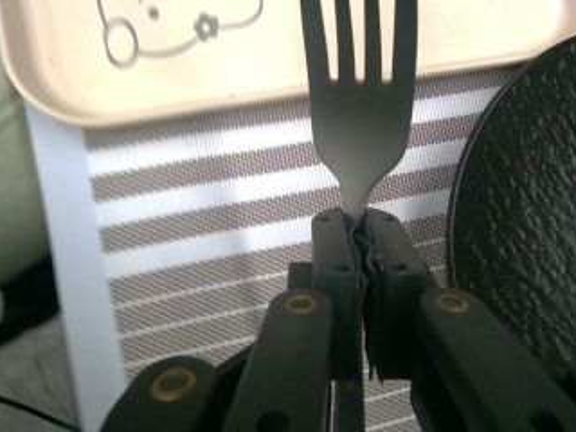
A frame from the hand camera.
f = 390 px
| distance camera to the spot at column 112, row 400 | 17.1 cm |
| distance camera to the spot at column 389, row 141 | 10.2 cm |
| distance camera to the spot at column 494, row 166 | 16.6 cm |
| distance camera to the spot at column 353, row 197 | 10.4 cm |
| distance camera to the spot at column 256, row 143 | 17.9 cm |
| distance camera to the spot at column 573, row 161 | 17.5 cm |
